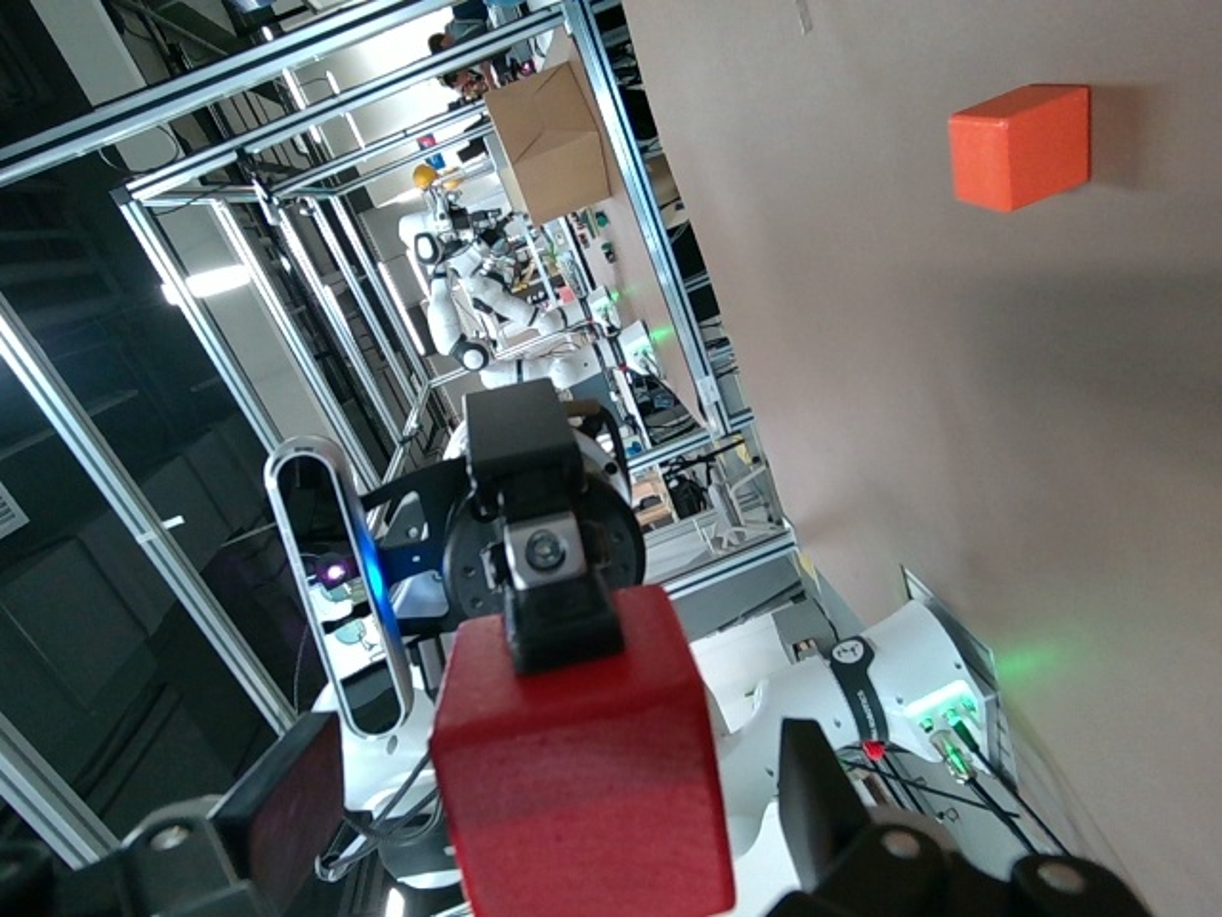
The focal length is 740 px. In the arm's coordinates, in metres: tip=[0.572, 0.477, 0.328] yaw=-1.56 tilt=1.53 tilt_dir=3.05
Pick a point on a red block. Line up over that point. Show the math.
Red block: at (575, 767)
Going straight down, the gripper lands: right of the image
Gap right in the image ≈ -0.004 m
Gap up in the image ≈ 0.034 m
Image right, in the arm's axes = (cos(yaw), sin(yaw)) = (cos(-1.56), sin(-1.56)) = (0.011, -1.000)
Image up, in the arm's axes = (-sin(yaw), cos(yaw)) = (1.000, 0.011)
Move = gap right × image right + gap up × image up = -0.004 × (0.011, -1.000) + 0.034 × (1.000, 0.011) = (0.034, 0.004) m
Target = tip + move = (0.572, 0.477) + (0.034, 0.004) = (0.606, 0.481) m
Length of the move = √(0.034² + 0.004²) = 0.034 m
Lined up before the move (within 0.02 m)? 0.034 ≥ 0.02, so no
